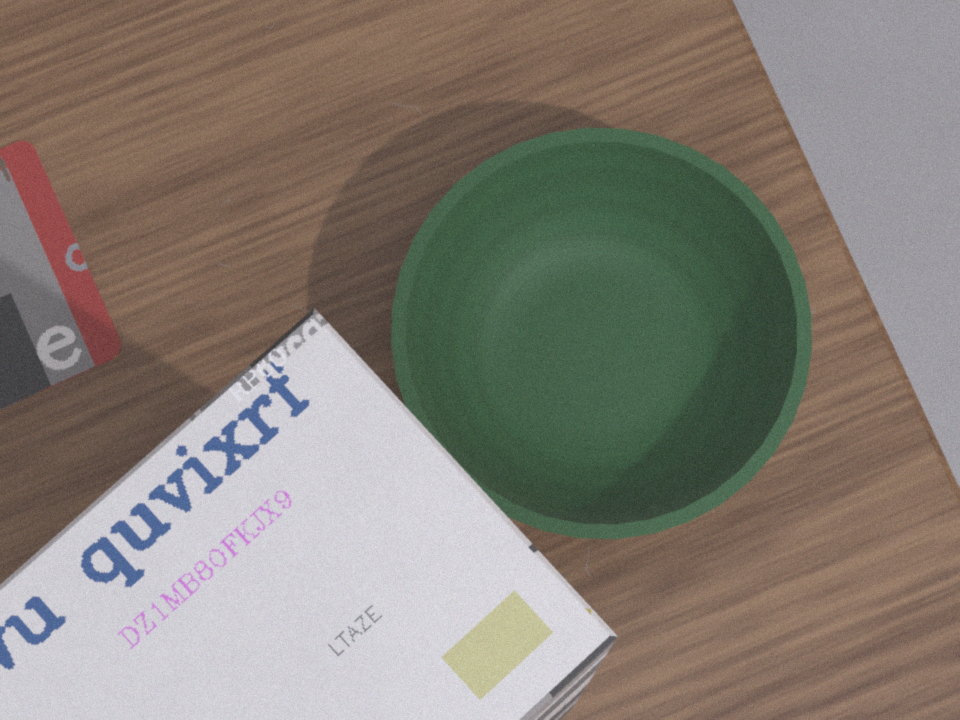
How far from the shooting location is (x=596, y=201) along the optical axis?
20.29 inches

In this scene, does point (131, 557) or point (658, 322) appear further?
point (658, 322)

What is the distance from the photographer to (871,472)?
0.516 meters

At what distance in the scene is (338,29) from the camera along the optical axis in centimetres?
53.6

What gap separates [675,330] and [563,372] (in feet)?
0.085

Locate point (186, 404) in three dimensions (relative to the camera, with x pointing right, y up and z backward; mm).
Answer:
(-64, -10, -519)

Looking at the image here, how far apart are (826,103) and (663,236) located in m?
0.932

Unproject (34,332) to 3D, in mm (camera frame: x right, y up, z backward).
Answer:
(-97, 6, -522)

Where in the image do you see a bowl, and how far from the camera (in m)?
(603, 332), 0.518 m

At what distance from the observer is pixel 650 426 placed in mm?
514

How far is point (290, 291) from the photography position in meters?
0.524

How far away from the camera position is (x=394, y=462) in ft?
1.086

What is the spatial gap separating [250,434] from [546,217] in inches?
7.65

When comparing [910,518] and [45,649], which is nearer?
[45,649]

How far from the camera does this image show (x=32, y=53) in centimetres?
53.5

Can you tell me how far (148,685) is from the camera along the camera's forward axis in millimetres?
325
